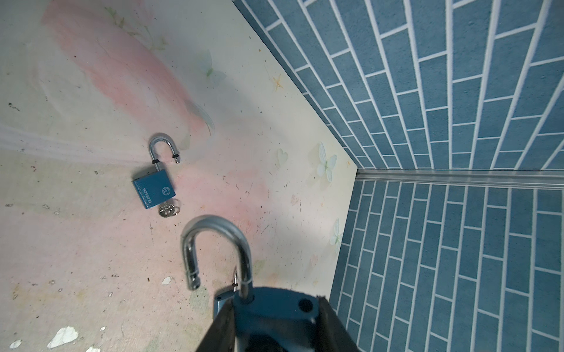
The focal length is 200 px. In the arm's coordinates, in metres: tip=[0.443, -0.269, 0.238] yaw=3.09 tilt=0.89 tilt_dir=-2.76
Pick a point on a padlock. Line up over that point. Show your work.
Padlock: at (153, 186)
Spot straight below the gripper: (133, 220)
Offset right in the picture ≈ 0.020 m
Offset up in the picture ≈ 0.038 m
Picture right, in the arm's axes = (cos(yaw), sin(yaw)) = (cos(3.09), sin(3.09)) = (-0.999, 0.052)
Picture up, in the arm's axes = (-sin(yaw), cos(yaw)) = (-0.052, -0.999)
Move = offset right · picture right + offset up · picture up = 0.020 · (-0.999, 0.052) + 0.038 · (-0.052, -0.999) = (-0.022, -0.037) m
Target = tip + move = (0.443, -0.269) + (-0.022, -0.037) = (0.421, -0.306) m
Distance to move = √((-0.022)² + (-0.037)²) = 0.043 m
Lined up already (within 0.02 m)? 0.043 ≥ 0.02, so no
